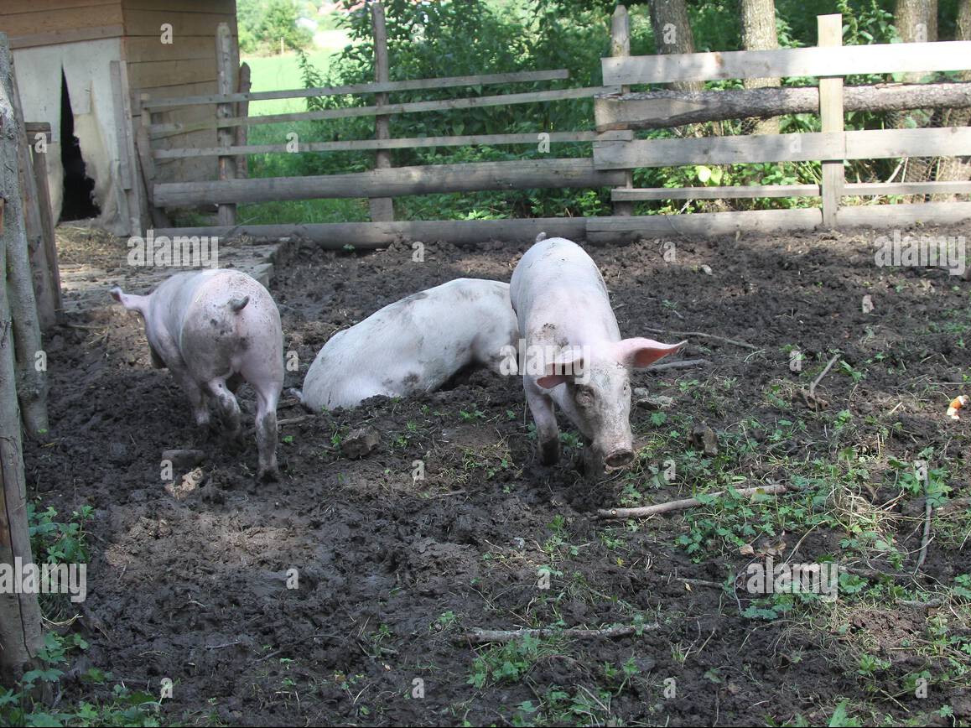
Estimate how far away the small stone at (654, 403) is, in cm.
585.5
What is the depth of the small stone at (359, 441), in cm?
553.5
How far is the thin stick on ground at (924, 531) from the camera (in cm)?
435.2
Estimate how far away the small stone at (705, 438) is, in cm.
529.3
